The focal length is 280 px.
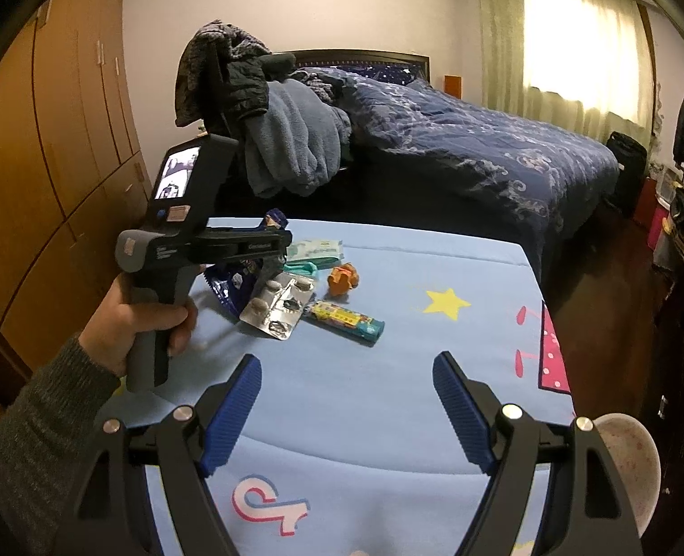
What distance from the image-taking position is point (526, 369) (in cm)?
19.9

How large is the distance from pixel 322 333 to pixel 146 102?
7.371 feet

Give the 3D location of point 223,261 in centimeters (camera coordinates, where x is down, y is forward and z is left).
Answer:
(-1.2, 19.2, 8.8)

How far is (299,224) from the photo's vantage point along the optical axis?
0.425 metres

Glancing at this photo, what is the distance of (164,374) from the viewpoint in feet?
0.635

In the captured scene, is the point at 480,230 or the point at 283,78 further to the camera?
the point at 283,78

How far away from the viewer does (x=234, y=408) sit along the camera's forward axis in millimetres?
86

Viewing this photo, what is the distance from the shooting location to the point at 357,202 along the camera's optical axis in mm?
942

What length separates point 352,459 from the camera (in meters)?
0.163

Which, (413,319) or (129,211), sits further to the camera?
(129,211)

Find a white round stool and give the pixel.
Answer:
[626,457]

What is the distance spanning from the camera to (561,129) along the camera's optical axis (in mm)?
1205

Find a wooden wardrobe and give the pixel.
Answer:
(55, 164)

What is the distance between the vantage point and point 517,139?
2.004 feet

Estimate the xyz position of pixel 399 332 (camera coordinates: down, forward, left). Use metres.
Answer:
(0.051, 0.251, -0.053)

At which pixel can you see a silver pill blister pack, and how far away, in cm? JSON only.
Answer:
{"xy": [278, 306], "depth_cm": 27.7}

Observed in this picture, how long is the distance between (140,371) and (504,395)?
300 millimetres

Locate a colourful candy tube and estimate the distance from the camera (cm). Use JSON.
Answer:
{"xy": [346, 319], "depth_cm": 25.3}

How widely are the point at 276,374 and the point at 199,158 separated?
0.186 m

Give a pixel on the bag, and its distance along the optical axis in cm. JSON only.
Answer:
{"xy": [230, 285], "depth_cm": 26.9}

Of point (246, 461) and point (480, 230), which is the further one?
point (480, 230)

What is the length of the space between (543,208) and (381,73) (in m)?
2.063
